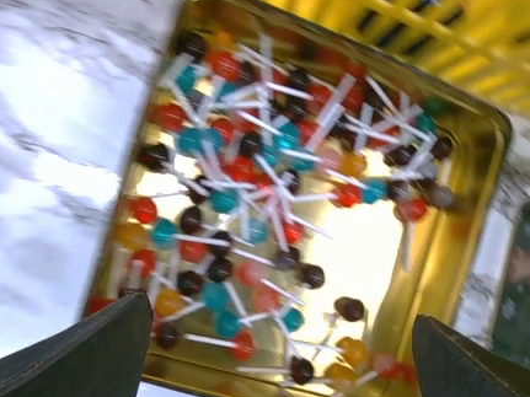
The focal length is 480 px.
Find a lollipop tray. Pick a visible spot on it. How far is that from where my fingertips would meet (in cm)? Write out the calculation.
Where the fingertips would meet: pixel (276, 329), depth ≈ 14.9 cm
Lollipop tray: pixel (309, 183), depth ≈ 26.5 cm
Forward = object depth − fingertip depth = 26.5 − 14.9 = 11.6 cm
Right of the fingertips ≈ 1.3 cm
Down from the fingertips ≈ -6.6 cm
Distance = √(forward² + right² + down²) = √(11.6² + 1.3² + (-6.6)²) = 13.4 cm
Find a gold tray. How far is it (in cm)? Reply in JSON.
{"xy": [360, 262], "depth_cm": 27.8}
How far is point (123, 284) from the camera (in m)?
0.24
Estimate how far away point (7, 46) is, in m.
0.23
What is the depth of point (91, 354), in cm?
11.2
